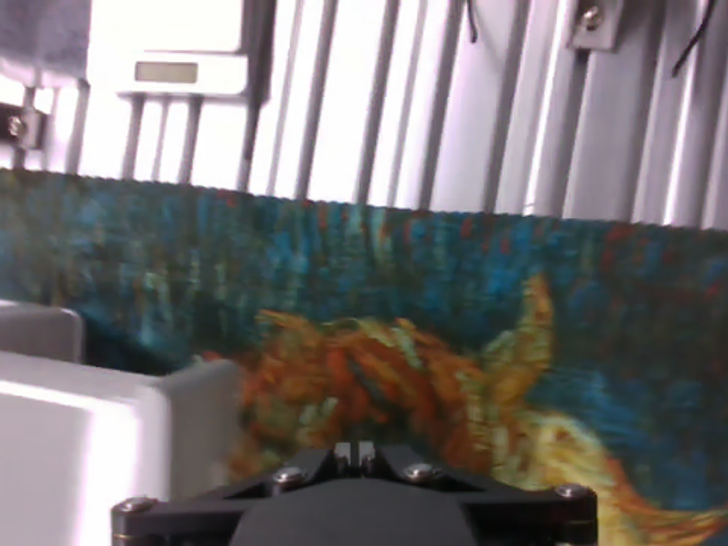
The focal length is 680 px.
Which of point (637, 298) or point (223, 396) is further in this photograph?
point (637, 298)

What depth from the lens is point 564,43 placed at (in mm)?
415

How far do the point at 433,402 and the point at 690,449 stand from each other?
5.89 inches

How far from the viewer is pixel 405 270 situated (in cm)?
42.5

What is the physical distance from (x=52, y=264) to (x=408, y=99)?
26.1 cm

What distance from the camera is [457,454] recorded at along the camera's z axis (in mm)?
418

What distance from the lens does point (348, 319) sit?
1.412 feet

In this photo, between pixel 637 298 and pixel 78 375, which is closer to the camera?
pixel 78 375

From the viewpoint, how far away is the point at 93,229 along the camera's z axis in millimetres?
458

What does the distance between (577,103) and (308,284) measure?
19.8 centimetres

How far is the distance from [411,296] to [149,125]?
0.208 meters

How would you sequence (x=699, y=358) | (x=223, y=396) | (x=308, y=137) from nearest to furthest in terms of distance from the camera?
(x=223, y=396)
(x=699, y=358)
(x=308, y=137)

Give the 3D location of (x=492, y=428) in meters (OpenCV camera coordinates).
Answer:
(0.077, 0.094, 0.415)

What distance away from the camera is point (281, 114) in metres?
0.442

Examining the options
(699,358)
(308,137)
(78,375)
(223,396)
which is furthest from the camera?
(308,137)

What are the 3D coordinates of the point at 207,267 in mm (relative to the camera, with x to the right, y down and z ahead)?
(-102, -3, 445)

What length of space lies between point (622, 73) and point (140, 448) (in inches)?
13.33

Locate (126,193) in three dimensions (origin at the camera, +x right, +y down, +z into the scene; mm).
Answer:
(-157, -53, 455)

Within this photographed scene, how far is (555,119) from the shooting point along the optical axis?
416mm

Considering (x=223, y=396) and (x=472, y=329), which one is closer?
(x=223, y=396)

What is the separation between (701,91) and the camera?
1.324 ft

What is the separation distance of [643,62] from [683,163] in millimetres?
64

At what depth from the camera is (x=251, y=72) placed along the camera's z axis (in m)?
0.434
